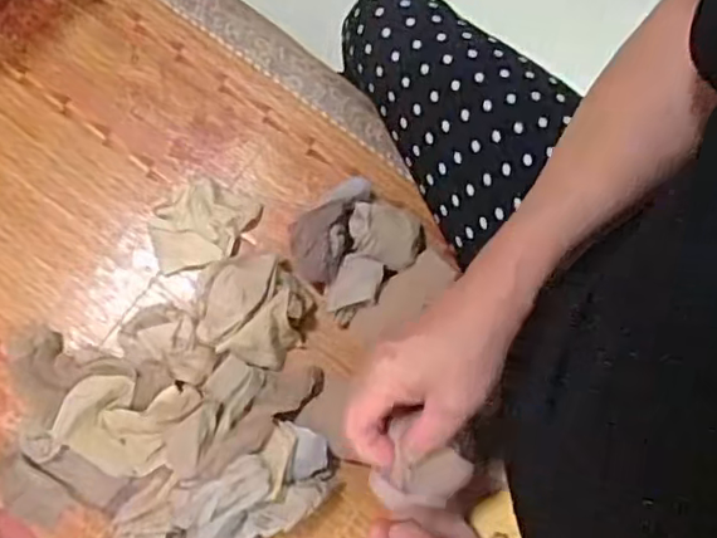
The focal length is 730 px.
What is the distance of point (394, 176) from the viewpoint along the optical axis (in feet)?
2.109

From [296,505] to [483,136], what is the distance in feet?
1.029

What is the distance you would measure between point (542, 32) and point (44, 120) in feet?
4.680

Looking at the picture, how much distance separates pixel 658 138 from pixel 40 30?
543mm

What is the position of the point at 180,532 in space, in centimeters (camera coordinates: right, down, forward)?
(-13.7, 20.2, 55.9)

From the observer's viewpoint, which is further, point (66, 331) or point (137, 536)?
point (66, 331)

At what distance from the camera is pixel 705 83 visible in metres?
0.355

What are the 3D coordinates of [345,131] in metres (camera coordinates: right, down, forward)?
(-0.012, -0.123, 0.648)

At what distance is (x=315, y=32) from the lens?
1659 millimetres

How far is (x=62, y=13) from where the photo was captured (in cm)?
66.1

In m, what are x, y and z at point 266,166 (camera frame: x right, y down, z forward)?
(-0.081, -0.090, 0.638)

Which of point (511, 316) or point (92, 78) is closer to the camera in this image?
point (511, 316)

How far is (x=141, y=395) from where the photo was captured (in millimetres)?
585

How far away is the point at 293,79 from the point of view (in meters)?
0.651

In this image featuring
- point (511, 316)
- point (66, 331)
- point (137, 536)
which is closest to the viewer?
point (511, 316)

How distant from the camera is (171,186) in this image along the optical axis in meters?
0.630

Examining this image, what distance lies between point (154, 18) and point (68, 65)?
87 mm

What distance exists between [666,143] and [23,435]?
515mm

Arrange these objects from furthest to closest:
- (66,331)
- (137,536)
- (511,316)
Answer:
(66,331)
(137,536)
(511,316)

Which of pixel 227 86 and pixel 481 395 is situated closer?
pixel 481 395

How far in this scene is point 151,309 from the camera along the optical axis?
0.608 meters

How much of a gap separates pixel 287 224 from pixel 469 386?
26.9 cm

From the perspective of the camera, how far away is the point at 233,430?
1.799 ft
